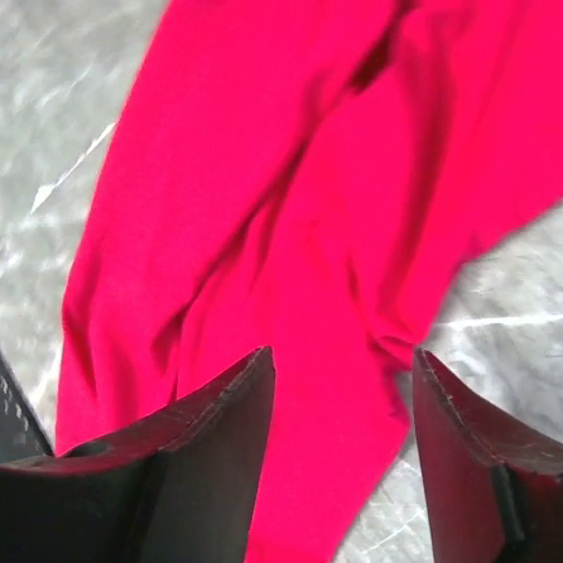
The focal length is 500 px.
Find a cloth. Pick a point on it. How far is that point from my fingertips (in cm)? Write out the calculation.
Where the fingertips would meet: at (340, 362), depth: about 14.9 cm
Cloth: at (316, 157), depth: about 22.0 cm
Forward = object depth - fingertip depth = 22.0 - 14.9 = 7.1 cm
Right of the fingertips: about -1.3 cm
Down from the fingertips: about -8.2 cm
Total distance = sqrt(forward^2 + right^2 + down^2) = sqrt(7.1^2 + (-1.3)^2 + (-8.2)^2) = 10.9 cm
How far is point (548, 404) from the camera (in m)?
0.22
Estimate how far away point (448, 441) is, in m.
0.09
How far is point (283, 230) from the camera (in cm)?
23.7
